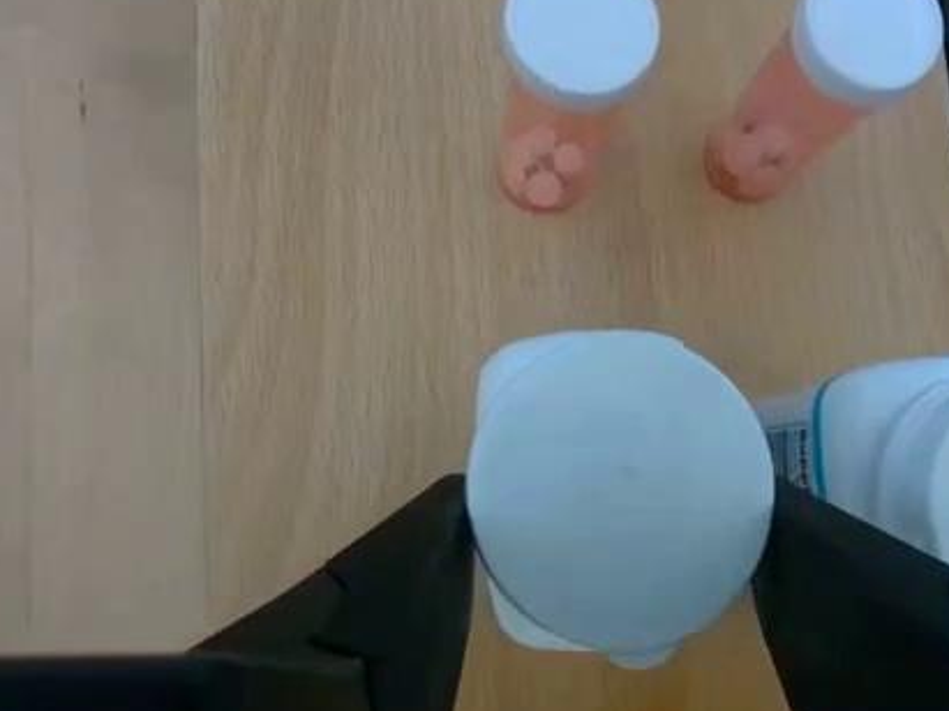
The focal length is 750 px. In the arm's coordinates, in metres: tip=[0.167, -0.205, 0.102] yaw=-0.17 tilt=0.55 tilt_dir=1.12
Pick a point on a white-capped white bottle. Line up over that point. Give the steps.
White-capped white bottle: at (619, 488)
Where the gripper would land: (611, 520)
Offset right in the image ≈ -0.005 m
Offset up in the image ≈ 0.003 m
Image right, in the arm's axes = (cos(yaw), sin(yaw)) = (cos(-0.17), sin(-0.17)) = (0.986, -0.169)
Image up, in the arm's axes = (-sin(yaw), cos(yaw)) = (0.169, 0.986)
Move = offset right * image right + offset up * image up = -0.005 * (0.986, -0.169) + 0.003 * (0.169, 0.986) = (-0.004, 0.004) m
Goal = tip + move = (0.167, -0.205) + (-0.004, 0.004) = (0.163, -0.201) m
Distance to move = sqrt((-0.004)^2 + 0.004^2) = 0.006 m
Lined up before moving (within 0.02 m)? 0.006 < 0.02, so yes
